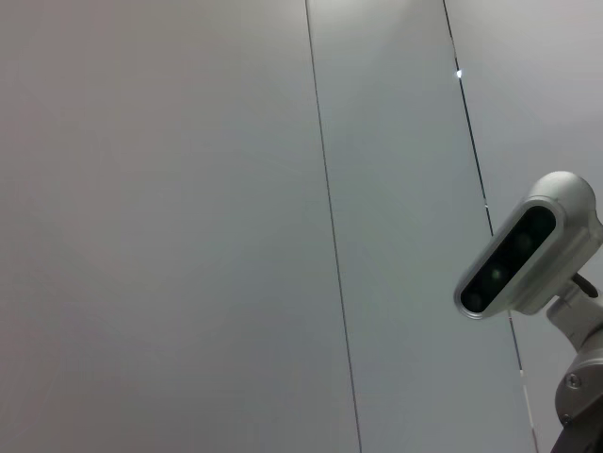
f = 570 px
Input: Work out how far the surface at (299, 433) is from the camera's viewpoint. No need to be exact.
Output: Approximately 577 mm.
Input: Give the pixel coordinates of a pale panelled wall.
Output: (189, 189)
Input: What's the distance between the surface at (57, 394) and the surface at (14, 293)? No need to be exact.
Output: Around 83 mm, point to point.
